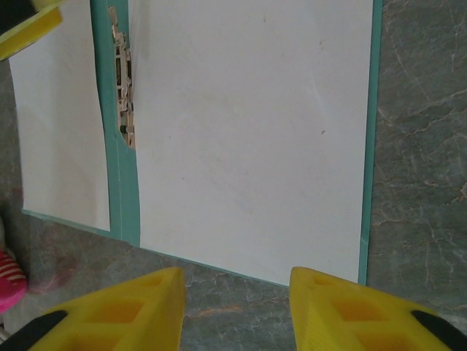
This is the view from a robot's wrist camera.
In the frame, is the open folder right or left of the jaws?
Left.
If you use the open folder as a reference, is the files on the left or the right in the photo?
Right.
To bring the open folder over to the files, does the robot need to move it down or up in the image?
Up.
